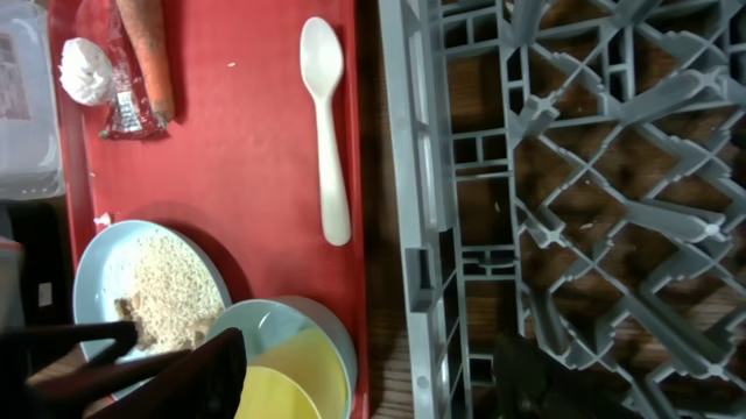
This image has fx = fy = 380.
I need to move sideways to line up with the large grey plastic dishwasher rack seen at x=560, y=175, and the move is 0.11 metres to the right.
Seen from the camera, the large grey plastic dishwasher rack seen at x=560, y=175 lies at a depth of 0.23 metres.
